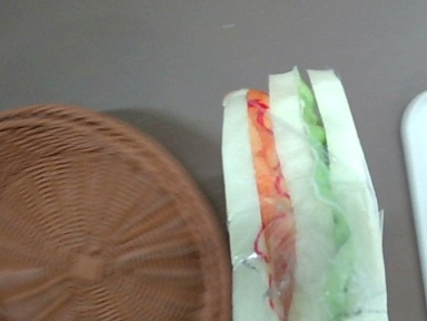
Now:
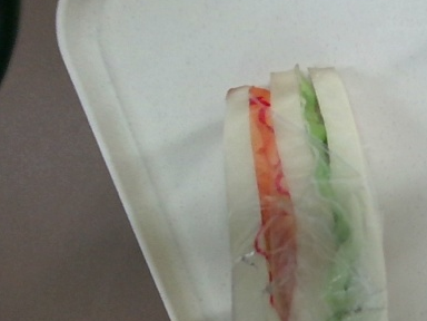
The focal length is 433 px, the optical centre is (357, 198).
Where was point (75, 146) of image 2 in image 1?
[385, 173]
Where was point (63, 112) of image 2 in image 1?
[384, 154]
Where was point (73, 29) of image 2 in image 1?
[407, 117]
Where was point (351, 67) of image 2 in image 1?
out of view
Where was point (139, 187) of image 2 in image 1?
[420, 199]
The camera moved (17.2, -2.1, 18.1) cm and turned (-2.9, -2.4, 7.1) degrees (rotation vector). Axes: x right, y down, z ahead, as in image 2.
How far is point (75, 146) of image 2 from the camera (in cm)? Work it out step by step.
Same point in image 1: (385, 173)
Lens distortion: small
Corrected for the turn = (385, 173) rotated by (2.9, 2.4, -7.1) degrees = (399, 146)
Disparity in x = 399 − 75 = 324 px
Pixels from centre = 399 − 357 = 42 px
Depth = (focal length × move right − pixels from centre × move ahead) ÷ disparity = (433 × 17.2 − 42 × 18.1) ÷ 324 = (7447.6 − 760.2) ÷ 324 = 6687.4 ÷ 324 = 20.6 cm
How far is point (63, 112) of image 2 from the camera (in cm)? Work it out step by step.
Same point in image 1: (384, 154)
Lens distortion: small
Corrected for the turn = (384, 154) rotated by (2.9, 2.4, -7.1) degrees = (395, 127)
Disparity in x = 395 − 63 = 332 px
Pixels from centre = 395 − 357 = 38 px
Depth = (focal length × move right − pixels from centre × move ahead) ÷ disparity = (433 × 17.2 − 38 × 18.1) ÷ 332 = (7447.6 − 687.8) ÷ 332 = 6759.8 ÷ 332 = 20.4 cm
